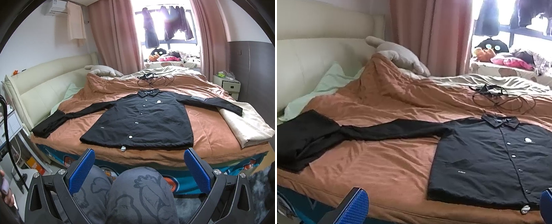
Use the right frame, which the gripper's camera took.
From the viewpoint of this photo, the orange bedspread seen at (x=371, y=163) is 55 cm away.
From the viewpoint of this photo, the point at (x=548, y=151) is 60 cm away.
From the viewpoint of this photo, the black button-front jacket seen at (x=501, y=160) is 55 cm away.
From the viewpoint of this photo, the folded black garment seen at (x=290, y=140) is 48 cm away.
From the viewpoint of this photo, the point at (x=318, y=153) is 56 cm away.
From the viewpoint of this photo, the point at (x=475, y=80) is 159 cm away.
